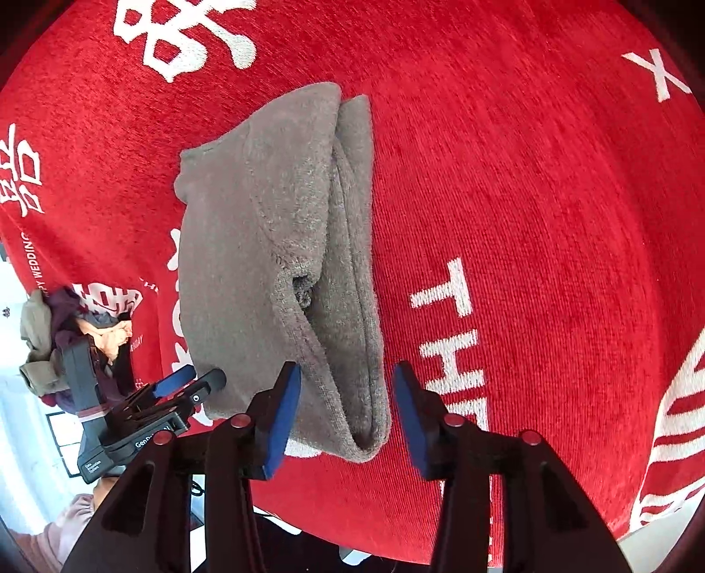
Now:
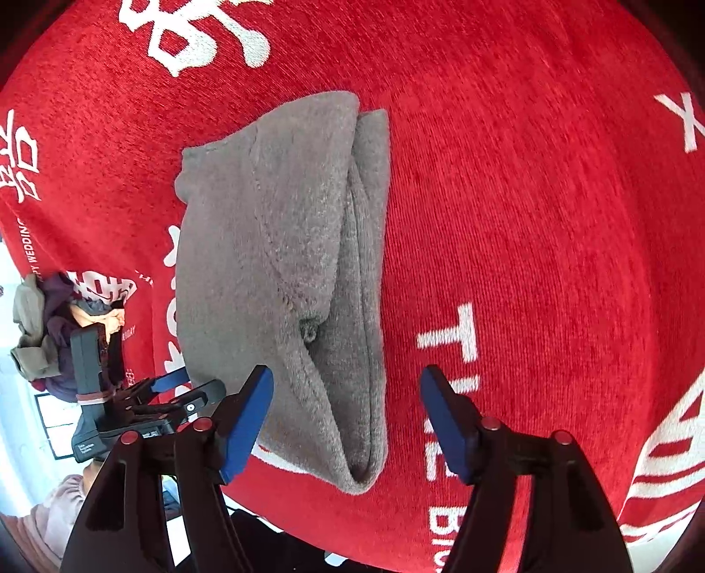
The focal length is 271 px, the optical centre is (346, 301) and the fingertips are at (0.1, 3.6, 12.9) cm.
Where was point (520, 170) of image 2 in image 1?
[495, 134]
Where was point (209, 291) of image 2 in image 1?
[211, 284]
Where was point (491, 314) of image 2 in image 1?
[481, 266]
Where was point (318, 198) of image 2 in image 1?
[305, 171]
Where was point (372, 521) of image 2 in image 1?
[381, 504]
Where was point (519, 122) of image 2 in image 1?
[491, 92]
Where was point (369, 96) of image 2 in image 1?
[351, 86]
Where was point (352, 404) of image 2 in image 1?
[350, 366]
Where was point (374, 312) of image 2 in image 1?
[365, 272]
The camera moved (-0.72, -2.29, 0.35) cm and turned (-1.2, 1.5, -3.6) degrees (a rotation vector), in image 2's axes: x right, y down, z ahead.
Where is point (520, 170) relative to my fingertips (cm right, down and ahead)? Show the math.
Match in image 1: (495, 134)
Lens distortion: too large to triangulate
Depth by eye ≈ 11.9 cm
Right of the camera ≈ 10.0 cm
Down from the camera ≈ -7.5 cm
From the fingertips = (right, down, depth) − fingertips = (10.0, -7.5, 11.9) − (0.1, 3.6, 12.9) = (9.9, -11.1, -1.0) cm
Between the fingers? no
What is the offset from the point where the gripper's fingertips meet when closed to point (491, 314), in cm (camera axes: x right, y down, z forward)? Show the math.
Match in image 1: (481, 266)
Lens distortion: too large to triangulate
Depth by eye ≈ 12.5 cm
Right of the camera ≈ 7.5 cm
Down from the camera ≈ 0.7 cm
From the fingertips = (right, down, depth) − fingertips = (7.5, 0.7, 12.5) − (0.1, 3.6, 12.9) = (7.4, -2.9, -0.4) cm
Between the fingers? no
